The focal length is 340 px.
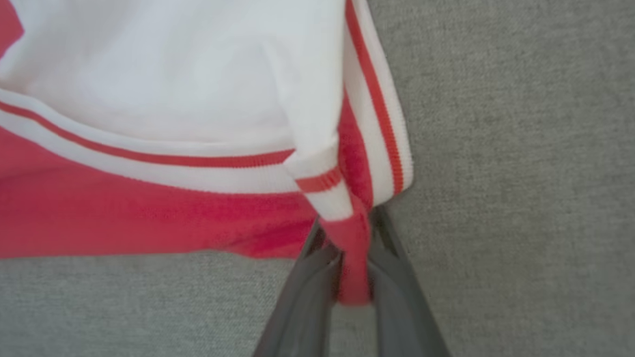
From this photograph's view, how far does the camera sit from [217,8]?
4.51 inches

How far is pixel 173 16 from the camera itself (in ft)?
0.393

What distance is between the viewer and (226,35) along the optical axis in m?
0.111

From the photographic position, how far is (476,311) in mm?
91

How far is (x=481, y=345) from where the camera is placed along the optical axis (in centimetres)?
9.0

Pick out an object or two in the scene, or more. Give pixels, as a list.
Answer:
- striped white sleeve cuff [199, 175]

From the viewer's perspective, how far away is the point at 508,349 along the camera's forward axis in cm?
8.7

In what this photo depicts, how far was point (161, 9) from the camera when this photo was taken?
0.121 m

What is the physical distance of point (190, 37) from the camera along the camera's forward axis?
11.8cm
